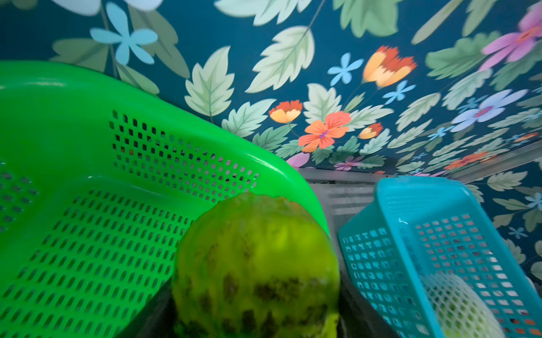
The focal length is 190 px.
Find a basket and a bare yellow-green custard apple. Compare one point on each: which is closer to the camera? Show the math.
Basket: pixel (115, 167), depth ≈ 18.4 cm
Bare yellow-green custard apple: pixel (241, 252), depth ≈ 5.7 cm
Depths: 5.7 < 18.4
Answer: bare yellow-green custard apple
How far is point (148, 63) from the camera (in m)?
0.146
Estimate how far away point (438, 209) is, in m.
0.347
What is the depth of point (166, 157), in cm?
17.5
